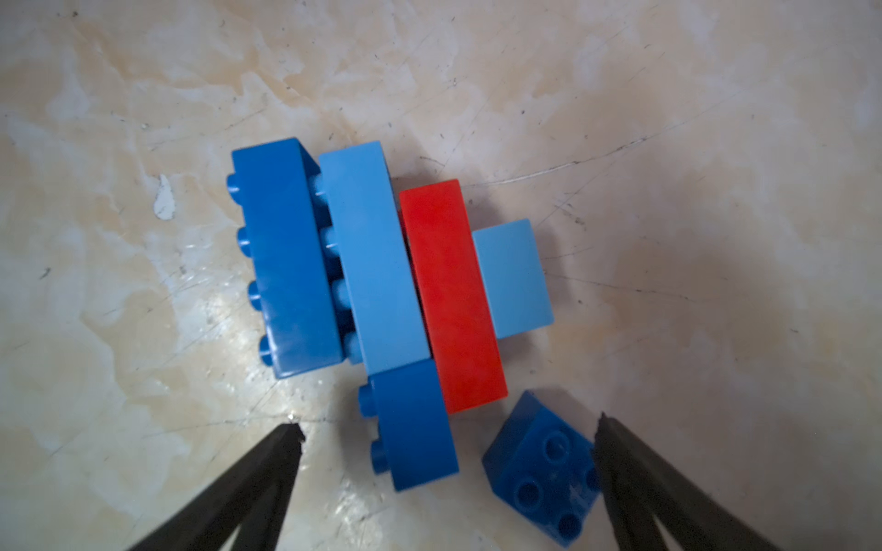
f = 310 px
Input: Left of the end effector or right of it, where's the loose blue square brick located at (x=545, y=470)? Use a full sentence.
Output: Aligning the TCP with the loose blue square brick located at (x=545, y=470) requires a shift to the right.
